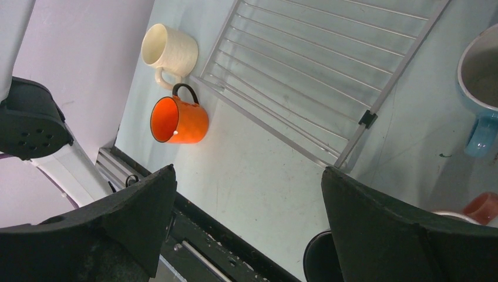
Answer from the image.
Query: Fingertips: closer than 0.8 metres to the cup at column 182, row 116? Return JSON.
Result: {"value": true}
Query: Fingertips: closer than 0.14 metres to the blue mug at column 478, row 64? Return JSON.
Result: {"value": false}
